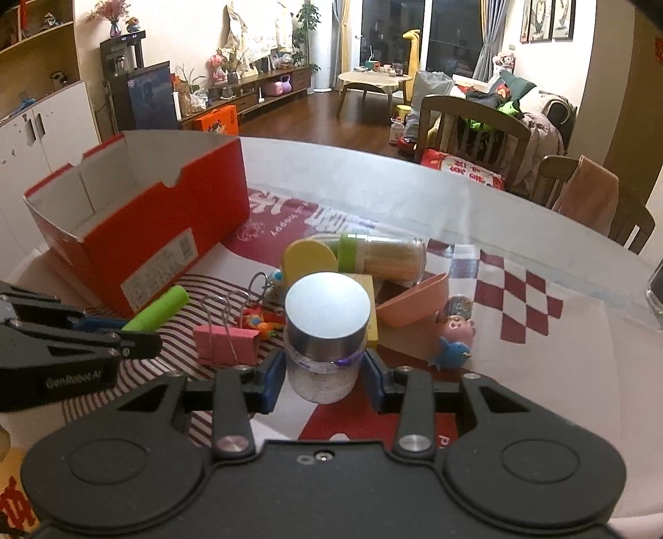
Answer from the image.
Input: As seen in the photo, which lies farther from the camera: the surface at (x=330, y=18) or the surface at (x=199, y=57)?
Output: The surface at (x=330, y=18).
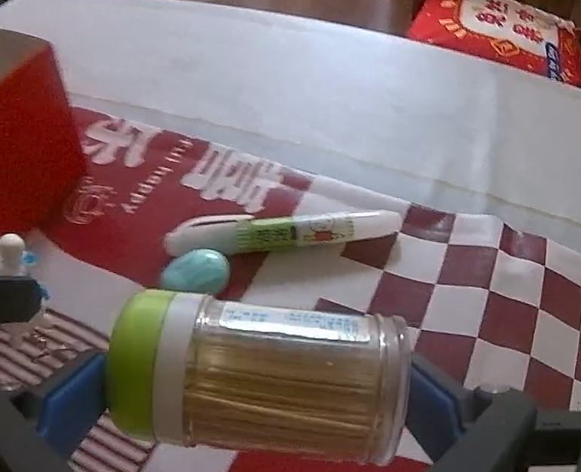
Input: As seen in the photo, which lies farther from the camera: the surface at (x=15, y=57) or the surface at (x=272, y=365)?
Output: The surface at (x=15, y=57).
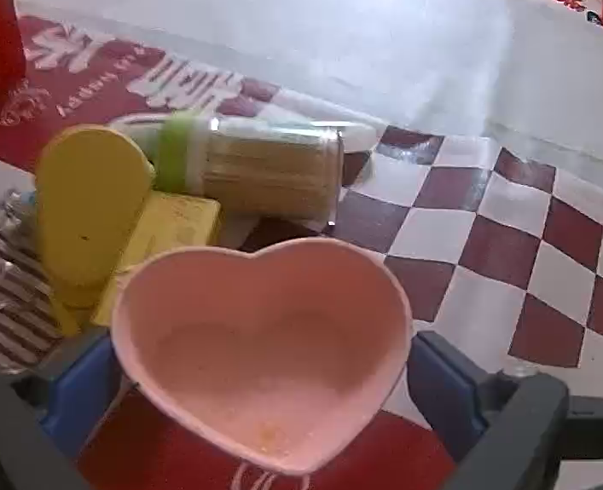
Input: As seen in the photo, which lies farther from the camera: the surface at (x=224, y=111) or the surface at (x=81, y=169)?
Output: The surface at (x=224, y=111).
